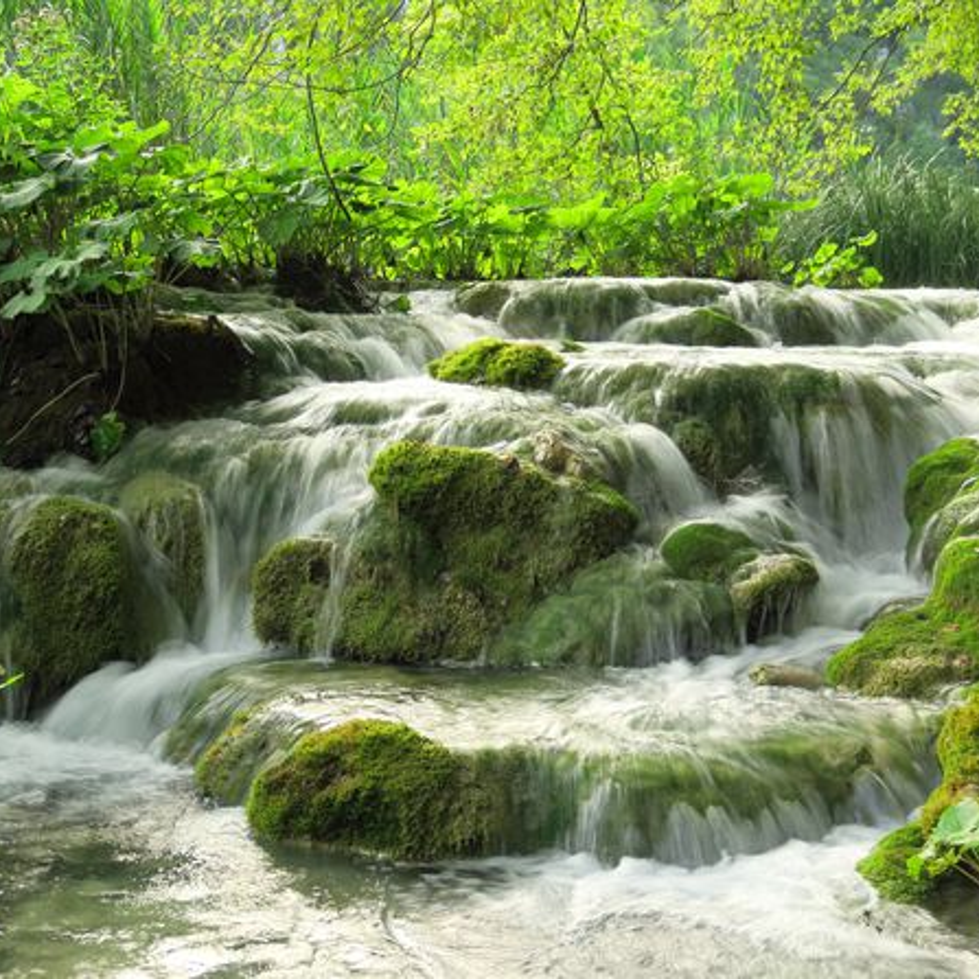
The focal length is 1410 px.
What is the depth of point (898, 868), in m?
4.09
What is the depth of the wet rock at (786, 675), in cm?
552.7
